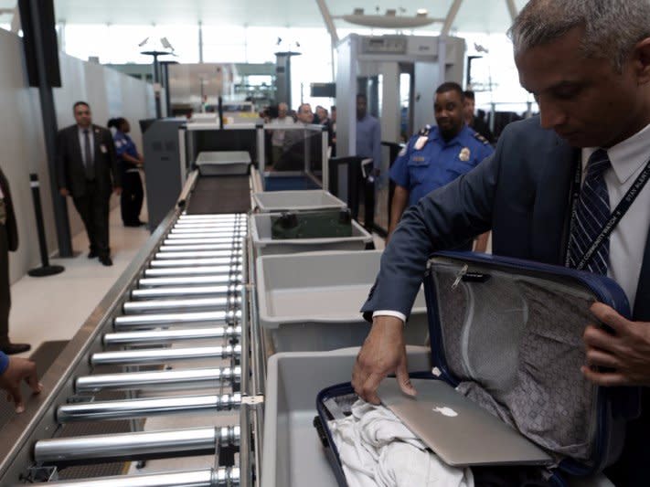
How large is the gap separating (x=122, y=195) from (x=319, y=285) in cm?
675

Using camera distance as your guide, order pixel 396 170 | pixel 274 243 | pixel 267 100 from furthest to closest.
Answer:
pixel 267 100, pixel 396 170, pixel 274 243

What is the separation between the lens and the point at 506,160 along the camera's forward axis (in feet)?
3.70

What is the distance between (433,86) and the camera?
5660 millimetres

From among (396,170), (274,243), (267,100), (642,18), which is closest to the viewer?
(642,18)

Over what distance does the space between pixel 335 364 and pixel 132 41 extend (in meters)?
18.9

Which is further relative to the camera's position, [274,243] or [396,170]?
[396,170]

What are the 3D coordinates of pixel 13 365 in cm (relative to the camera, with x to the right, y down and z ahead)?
(-70, 27, 117)

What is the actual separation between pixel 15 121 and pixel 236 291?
475 cm

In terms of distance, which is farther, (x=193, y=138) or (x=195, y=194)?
(x=193, y=138)

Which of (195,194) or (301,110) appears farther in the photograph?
(301,110)

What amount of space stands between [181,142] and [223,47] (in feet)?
48.6

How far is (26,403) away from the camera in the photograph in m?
1.12

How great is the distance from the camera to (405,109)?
665 cm

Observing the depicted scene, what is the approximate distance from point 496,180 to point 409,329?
46 cm

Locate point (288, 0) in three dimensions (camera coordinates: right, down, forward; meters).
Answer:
(-1.10, -7.30, 15.66)

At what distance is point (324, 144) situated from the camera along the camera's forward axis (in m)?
4.73

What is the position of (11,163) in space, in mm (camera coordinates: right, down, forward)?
(-3151, -808, 5242)

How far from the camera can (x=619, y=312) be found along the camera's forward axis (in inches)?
28.1

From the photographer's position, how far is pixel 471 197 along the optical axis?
119 cm

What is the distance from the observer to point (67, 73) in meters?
7.12

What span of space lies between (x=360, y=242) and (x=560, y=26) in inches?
58.5

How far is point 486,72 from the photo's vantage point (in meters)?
14.4
